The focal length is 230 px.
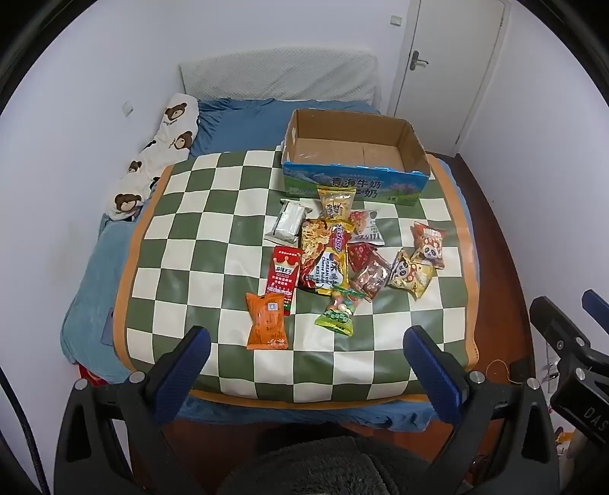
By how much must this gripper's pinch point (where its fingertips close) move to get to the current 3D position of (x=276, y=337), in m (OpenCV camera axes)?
(-0.054, 0.113, 0.287)

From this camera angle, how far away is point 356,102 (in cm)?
143.4

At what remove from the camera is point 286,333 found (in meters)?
0.428

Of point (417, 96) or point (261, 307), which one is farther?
point (417, 96)

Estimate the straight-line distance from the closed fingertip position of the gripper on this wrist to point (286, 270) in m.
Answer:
0.325

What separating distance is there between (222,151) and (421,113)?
5.459ft

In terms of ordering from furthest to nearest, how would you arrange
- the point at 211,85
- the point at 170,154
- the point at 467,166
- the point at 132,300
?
the point at 467,166 → the point at 211,85 → the point at 170,154 → the point at 132,300

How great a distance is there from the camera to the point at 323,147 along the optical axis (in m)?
0.613

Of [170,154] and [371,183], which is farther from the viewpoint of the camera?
[170,154]

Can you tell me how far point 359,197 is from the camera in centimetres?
52.2

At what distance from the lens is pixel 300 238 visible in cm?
49.7

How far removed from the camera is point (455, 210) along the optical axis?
50.5cm

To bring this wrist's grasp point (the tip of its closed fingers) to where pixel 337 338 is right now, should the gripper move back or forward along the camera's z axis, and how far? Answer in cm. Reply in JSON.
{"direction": "forward", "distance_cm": 28.6}

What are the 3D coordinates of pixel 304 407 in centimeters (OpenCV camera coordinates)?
(-0.3, 33.0, 44.0)

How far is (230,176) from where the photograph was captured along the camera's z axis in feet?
1.793

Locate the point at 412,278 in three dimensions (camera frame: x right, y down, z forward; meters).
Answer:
(0.214, 0.040, 0.434)

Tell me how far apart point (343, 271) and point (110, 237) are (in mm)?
1021

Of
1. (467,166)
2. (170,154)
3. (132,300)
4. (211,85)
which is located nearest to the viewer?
(132,300)

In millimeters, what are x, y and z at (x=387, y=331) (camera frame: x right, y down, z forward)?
(158, 142, 418)

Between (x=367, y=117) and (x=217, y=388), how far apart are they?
765 millimetres

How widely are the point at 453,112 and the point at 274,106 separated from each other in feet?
5.142

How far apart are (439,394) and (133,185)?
1320mm

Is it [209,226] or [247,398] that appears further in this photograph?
[209,226]

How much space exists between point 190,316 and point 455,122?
242.0cm

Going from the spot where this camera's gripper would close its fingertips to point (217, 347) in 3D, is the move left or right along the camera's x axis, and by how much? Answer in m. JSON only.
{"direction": "left", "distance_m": 0.175}

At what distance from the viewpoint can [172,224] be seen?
49.3 cm

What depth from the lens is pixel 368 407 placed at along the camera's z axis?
1.818 feet
